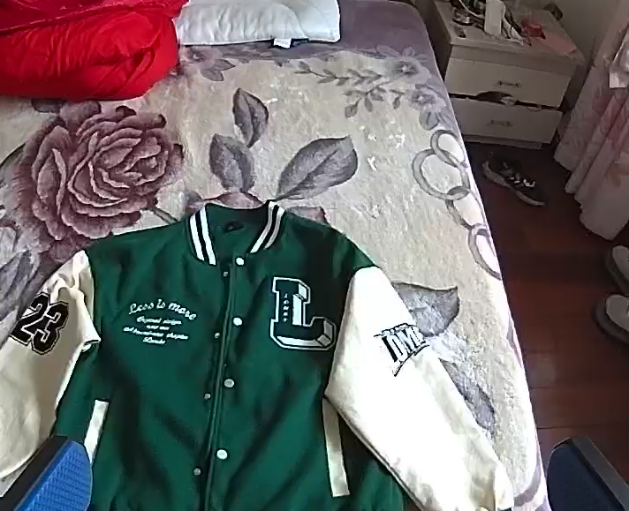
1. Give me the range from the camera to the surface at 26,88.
123.5 cm.
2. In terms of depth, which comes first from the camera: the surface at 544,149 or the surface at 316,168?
The surface at 316,168.
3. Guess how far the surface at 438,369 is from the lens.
88.6 cm.
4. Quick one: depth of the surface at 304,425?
79.9 cm.
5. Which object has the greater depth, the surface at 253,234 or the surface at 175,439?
The surface at 253,234.
